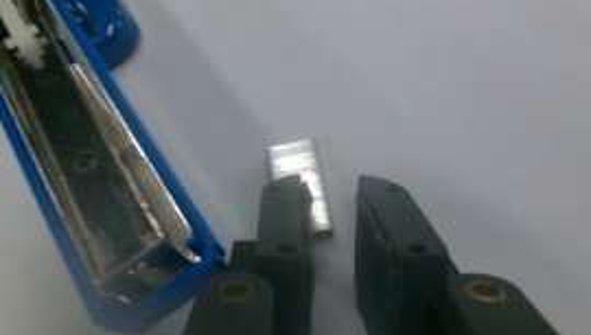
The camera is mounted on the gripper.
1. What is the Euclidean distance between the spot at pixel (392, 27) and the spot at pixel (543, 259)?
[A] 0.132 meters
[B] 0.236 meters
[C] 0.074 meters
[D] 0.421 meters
C
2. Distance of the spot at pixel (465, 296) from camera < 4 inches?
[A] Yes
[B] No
A
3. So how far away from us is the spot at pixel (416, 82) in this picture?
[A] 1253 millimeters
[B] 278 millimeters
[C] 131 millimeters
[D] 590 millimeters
C
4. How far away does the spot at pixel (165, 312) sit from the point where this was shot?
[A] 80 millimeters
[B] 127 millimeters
A
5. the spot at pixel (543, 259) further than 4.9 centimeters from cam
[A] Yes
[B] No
A
